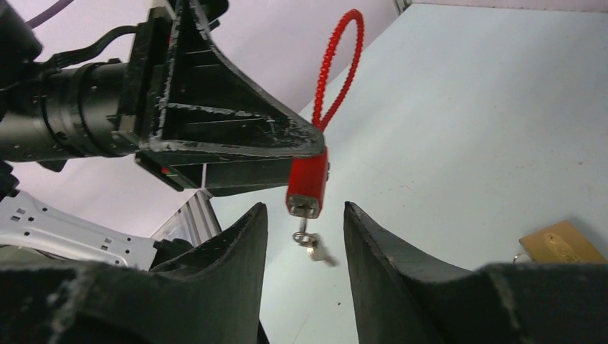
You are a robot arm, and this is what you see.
* **breadth of the red plastic tag seen at (309, 175):** 1.8 centimeters
* **the red plastic tag seen at (309, 175) measured length:** 3.0 centimeters
